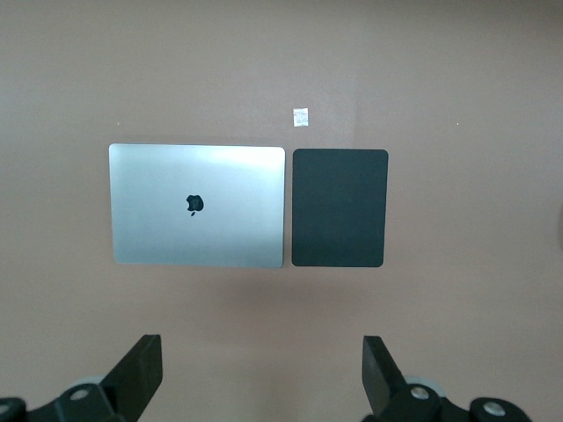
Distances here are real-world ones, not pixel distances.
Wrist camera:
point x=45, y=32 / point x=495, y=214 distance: 829mm
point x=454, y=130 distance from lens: 574mm
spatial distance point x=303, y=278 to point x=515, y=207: 391mm
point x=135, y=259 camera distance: 616mm
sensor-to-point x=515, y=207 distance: 591mm
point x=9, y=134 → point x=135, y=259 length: 308mm
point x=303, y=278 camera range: 615mm
